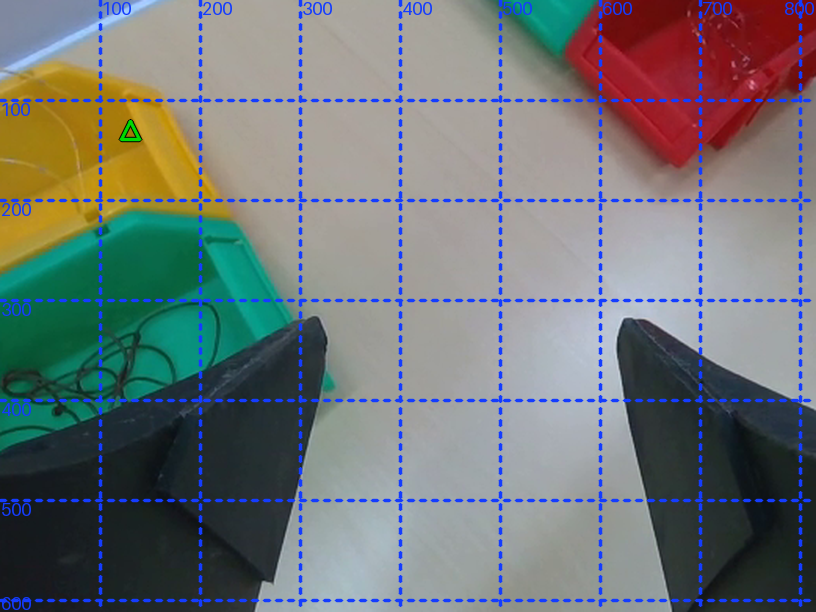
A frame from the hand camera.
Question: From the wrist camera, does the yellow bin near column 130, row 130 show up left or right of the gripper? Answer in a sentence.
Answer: Compared with the jaws, the yellow bin near column 130, row 130 is off to the left.

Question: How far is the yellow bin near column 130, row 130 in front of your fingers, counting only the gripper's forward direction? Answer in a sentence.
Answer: In the pointing direction, the distance still to close between the jaws and the yellow bin near column 130, row 130 is 23.6 cm.

